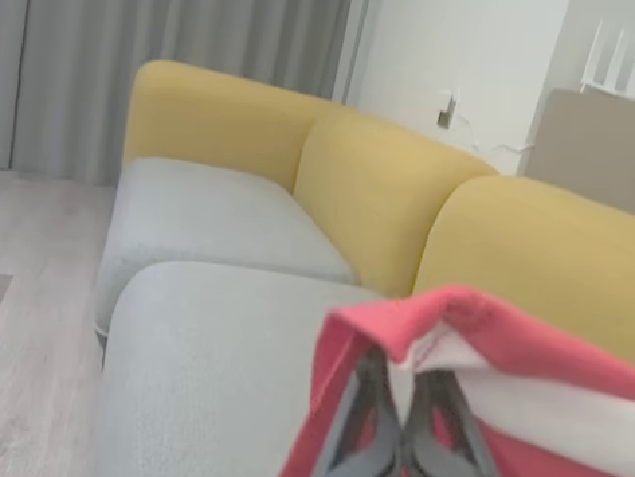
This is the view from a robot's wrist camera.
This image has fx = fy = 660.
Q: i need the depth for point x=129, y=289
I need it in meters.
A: 1.28
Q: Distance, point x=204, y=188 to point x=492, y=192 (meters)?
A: 1.04
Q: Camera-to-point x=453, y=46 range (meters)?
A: 2.24
